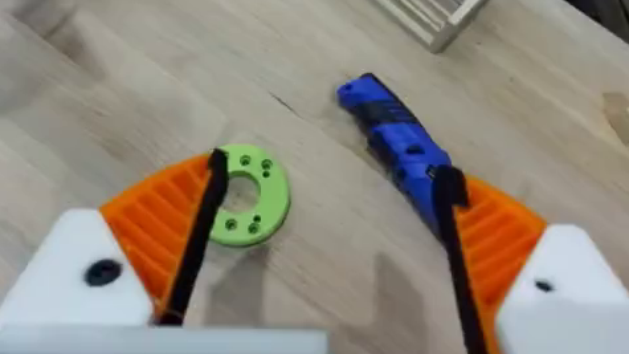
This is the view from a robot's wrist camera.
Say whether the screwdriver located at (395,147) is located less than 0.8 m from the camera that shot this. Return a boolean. true
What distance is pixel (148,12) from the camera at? about 469 mm
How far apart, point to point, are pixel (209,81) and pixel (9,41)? about 184 mm
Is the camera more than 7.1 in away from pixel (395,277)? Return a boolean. true
